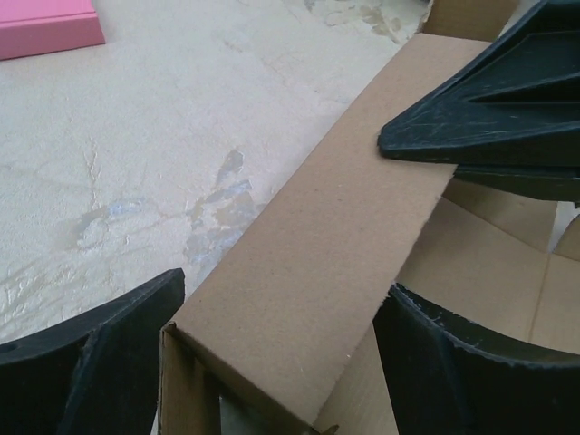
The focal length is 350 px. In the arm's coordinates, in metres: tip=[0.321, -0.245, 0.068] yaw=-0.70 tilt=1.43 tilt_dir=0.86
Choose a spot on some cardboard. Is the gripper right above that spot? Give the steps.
Cardboard: pixel (276, 322)
Where the gripper would land: (276, 278)
Offset right in the picture ≈ 0.000 m
Offset up in the picture ≈ -0.029 m
Picture right, in the arm's axes = (cos(yaw), sin(yaw)) = (cos(-0.70), sin(-0.70)) = (0.765, -0.644)
Picture up, in the arm's axes = (-sin(yaw), cos(yaw)) = (0.644, 0.765)
Move = offset right * picture right + offset up * picture up = 0.000 * (0.765, -0.644) + (-0.029) * (0.644, 0.765) = (-0.019, -0.022) m
Goal = tip + move = (0.321, -0.245) + (-0.019, -0.022) = (0.302, -0.267) m
Distance to move = sqrt((-0.019)^2 + (-0.022)^2) = 0.029 m
Lined up (within 0.02 m)? 0.029 >= 0.02, so no
